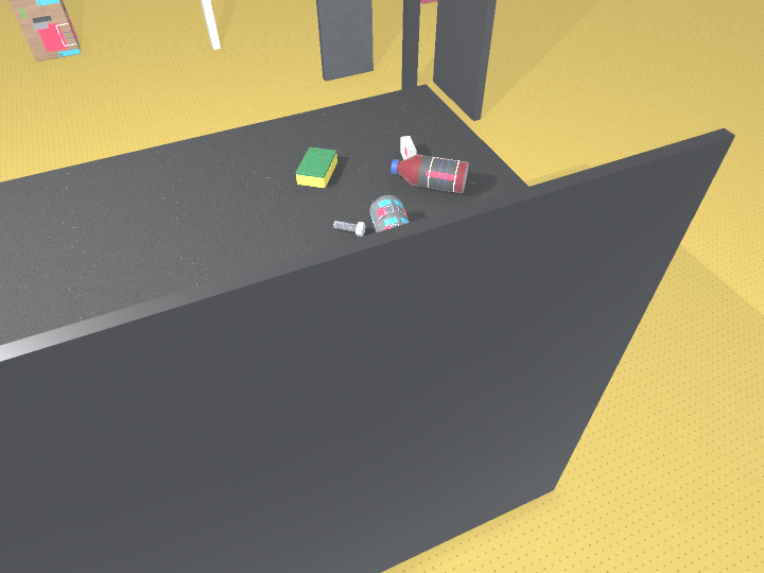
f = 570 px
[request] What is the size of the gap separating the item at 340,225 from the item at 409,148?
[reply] about 22.9cm
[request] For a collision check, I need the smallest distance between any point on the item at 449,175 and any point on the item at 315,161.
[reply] about 13.3cm
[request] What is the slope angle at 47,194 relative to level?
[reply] about 0°
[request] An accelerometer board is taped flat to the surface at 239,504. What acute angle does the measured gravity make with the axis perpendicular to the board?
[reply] about 90°
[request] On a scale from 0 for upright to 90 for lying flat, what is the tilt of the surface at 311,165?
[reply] about 90°
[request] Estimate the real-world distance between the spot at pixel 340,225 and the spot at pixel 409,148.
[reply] about 27.0cm
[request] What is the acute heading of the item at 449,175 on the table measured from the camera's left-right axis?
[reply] about 16°
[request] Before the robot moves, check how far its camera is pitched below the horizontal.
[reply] about 47°
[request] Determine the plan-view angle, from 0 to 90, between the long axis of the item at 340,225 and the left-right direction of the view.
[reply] about 17°
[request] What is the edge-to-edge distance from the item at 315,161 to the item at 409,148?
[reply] about 14.9cm
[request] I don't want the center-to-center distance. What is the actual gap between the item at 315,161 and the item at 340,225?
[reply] about 12.8cm
